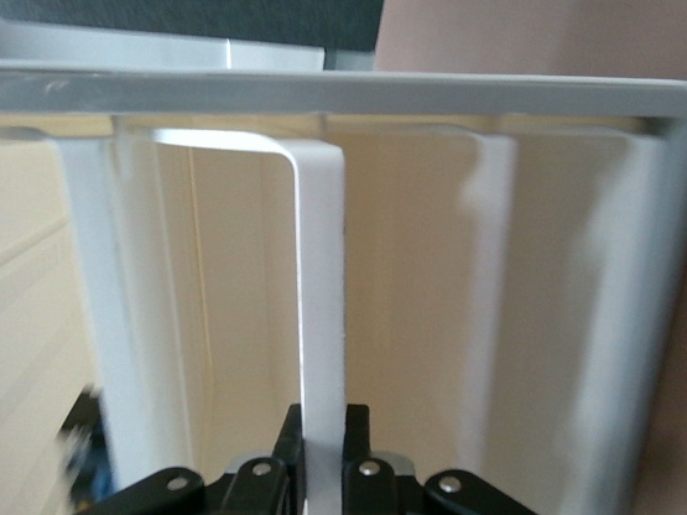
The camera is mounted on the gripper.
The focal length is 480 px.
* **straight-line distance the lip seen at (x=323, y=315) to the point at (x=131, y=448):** 9.2 centimeters
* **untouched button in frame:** no
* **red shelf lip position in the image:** not found
